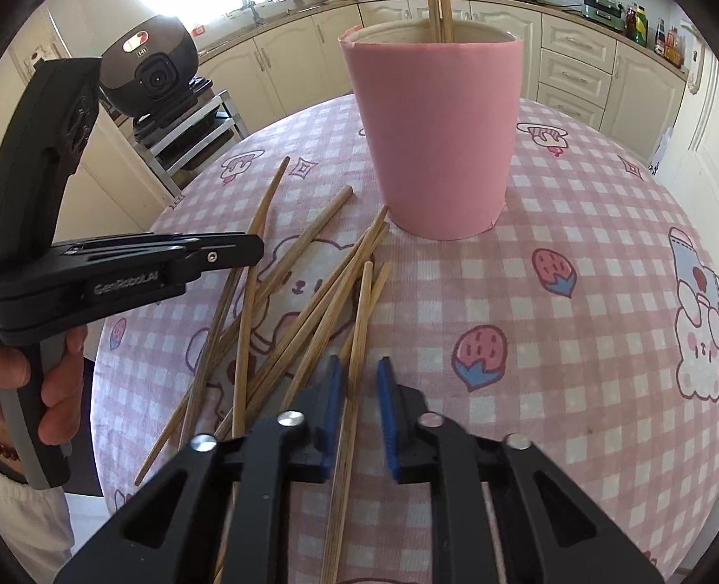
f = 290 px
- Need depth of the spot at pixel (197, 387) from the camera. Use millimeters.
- 139 millimeters
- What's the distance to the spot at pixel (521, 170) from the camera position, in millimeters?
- 173 millimeters
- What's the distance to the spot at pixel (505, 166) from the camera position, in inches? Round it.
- 5 inches
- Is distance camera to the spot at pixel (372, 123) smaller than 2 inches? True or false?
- false
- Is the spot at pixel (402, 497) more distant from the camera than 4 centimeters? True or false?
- true
